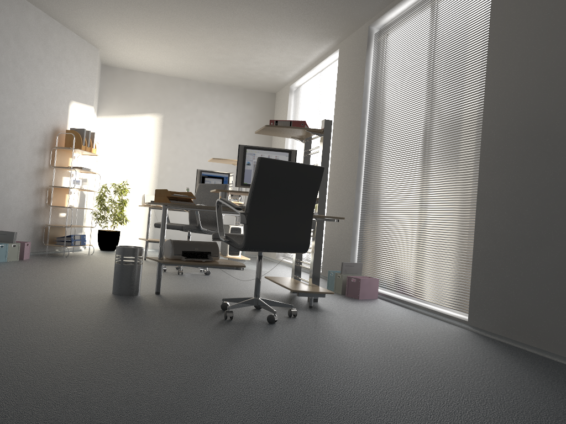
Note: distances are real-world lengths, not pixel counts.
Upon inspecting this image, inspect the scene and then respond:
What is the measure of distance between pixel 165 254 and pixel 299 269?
1.28m

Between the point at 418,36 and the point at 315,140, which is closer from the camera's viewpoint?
the point at 418,36

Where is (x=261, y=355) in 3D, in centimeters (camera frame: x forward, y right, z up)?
(238, -11, -70)

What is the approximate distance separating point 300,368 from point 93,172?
17.3 feet

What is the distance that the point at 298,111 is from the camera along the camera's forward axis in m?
7.86

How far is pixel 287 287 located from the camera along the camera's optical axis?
3.94 m

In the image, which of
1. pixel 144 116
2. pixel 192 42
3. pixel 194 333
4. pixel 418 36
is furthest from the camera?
pixel 144 116

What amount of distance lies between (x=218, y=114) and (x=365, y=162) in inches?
156

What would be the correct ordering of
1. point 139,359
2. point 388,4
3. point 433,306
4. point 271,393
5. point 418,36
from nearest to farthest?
point 271,393
point 139,359
point 433,306
point 418,36
point 388,4

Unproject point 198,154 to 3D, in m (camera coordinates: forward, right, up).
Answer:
(8.51, -1.46, 1.00)

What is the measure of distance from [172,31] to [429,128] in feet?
12.2

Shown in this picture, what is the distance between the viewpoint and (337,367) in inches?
90.0

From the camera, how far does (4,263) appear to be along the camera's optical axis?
505 cm

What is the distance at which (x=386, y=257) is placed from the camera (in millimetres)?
4826

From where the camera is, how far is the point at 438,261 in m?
4.03

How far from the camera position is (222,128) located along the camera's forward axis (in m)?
8.63

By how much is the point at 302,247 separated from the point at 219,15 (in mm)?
3575

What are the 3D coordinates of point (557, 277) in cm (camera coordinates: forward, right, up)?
(283, 159, -38)

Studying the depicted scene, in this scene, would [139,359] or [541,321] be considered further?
[541,321]

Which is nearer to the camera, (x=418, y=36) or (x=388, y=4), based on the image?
(x=418, y=36)

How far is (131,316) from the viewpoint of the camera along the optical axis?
3.04 m

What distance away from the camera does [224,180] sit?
22.9ft

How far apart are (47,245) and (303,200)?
4.27m
